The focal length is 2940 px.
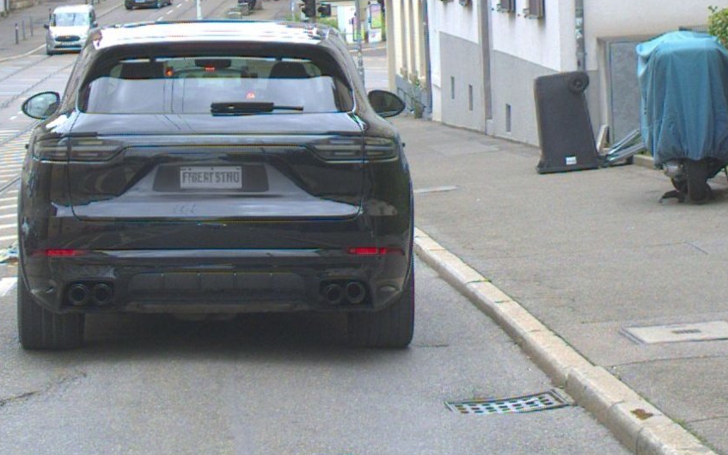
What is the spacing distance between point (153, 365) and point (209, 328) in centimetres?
32

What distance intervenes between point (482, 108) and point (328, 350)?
1420 inches

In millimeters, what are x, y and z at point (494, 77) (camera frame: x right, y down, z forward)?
(2113, -2390, 47537)

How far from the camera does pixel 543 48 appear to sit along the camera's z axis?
40.1 metres

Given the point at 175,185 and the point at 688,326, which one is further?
the point at 688,326

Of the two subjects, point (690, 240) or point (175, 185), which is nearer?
point (175, 185)

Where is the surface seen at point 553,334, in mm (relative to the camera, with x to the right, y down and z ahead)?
(958, 536, 15010)

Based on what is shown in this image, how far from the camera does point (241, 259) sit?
44.6ft

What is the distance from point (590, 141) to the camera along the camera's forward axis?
31085 mm

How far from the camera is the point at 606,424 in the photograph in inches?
473

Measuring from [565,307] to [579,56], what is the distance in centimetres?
2002

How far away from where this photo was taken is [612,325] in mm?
15120

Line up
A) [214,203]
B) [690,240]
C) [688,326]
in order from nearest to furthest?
1. [214,203]
2. [688,326]
3. [690,240]

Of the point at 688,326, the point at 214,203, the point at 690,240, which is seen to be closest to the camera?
the point at 214,203

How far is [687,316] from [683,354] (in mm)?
1791

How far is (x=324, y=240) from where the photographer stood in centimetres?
1368

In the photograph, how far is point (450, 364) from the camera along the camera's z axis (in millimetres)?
14449

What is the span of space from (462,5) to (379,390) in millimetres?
43340

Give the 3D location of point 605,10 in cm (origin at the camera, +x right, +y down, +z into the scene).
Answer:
(289, -258, 3522)

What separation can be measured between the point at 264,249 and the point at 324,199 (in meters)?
0.37

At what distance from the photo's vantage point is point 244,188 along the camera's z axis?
44.9 feet

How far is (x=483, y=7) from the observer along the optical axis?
4926 cm
